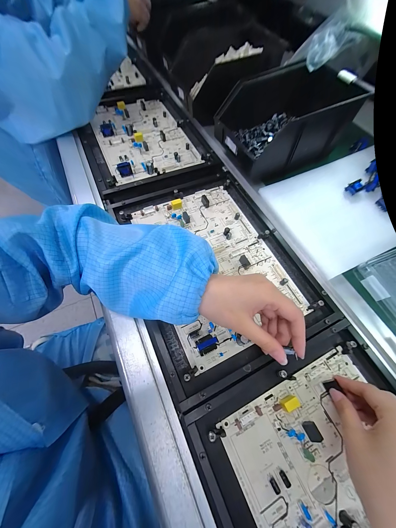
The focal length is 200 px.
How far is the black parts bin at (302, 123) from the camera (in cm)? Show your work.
Edge pixels: (332, 68), (252, 181)
Actual size ≈ 28.0 cm
Apparent size = sqrt((332 - 252)^2 + (181 - 68)^2) = 138 px
Depth = focal length * actual size / apparent size = 200 * 28.0 / 138 = 40.6 cm
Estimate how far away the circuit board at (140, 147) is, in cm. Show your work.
Edge pixels: (91, 122), (203, 162)
Actual size ≈ 28.7 cm
Apparent size = sqrt((203 - 91)^2 + (162 - 122)^2) = 119 px
Depth = focal length * actual size / apparent size = 200 * 28.7 / 119 = 48.2 cm
